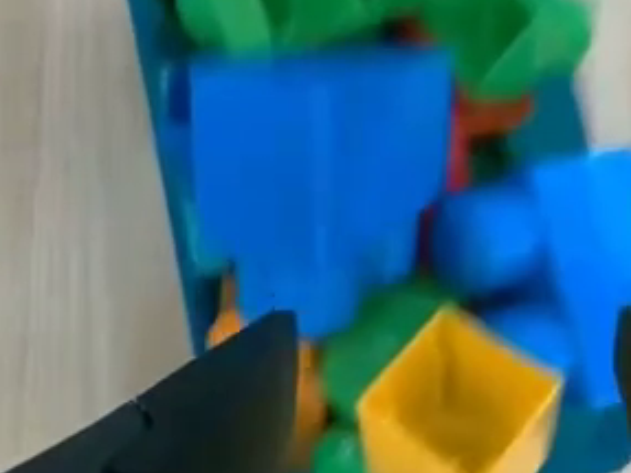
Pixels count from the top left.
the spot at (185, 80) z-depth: 182 millimeters
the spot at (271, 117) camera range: 140 millimeters
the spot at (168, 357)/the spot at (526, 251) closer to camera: The spot at (526, 251)
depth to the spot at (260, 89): 139 millimeters
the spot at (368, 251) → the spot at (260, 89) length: 43 millimeters
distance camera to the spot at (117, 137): 237 millimeters
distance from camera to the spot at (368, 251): 156 millimeters
